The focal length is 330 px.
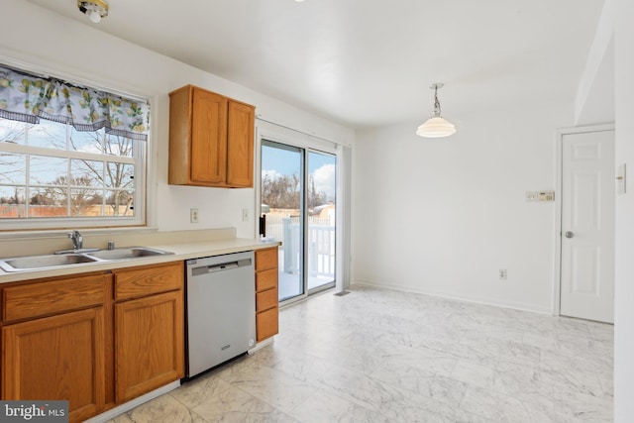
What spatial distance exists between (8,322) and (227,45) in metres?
2.12

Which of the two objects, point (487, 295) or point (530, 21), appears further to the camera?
point (487, 295)

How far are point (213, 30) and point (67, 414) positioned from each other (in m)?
2.41

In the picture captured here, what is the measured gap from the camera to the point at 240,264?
249 cm

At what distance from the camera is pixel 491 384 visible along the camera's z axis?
2.23 meters

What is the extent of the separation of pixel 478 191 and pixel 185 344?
367 cm

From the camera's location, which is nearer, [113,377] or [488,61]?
[113,377]

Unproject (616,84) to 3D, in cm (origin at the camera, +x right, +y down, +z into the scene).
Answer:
(138, -58, 150)

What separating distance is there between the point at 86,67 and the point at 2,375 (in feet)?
6.09

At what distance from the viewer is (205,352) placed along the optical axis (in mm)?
2260

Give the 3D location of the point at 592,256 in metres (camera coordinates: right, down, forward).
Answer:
(2.96, 0.48, 3.50)

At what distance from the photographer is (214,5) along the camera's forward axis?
198 centimetres

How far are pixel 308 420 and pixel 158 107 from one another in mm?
2452

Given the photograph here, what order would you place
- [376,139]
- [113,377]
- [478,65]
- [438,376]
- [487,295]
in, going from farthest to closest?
[376,139], [487,295], [478,65], [438,376], [113,377]

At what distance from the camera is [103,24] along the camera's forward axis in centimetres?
217

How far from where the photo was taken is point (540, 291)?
12.4 ft

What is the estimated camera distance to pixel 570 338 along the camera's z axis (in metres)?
3.05

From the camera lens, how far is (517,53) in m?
2.56

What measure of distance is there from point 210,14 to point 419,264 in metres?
3.82

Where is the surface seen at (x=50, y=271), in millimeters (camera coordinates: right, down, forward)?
(-1277, 289, 1562)

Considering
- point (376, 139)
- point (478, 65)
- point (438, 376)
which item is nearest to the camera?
point (438, 376)

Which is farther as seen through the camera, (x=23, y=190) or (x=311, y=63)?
(x=311, y=63)

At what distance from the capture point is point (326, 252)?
4910 millimetres
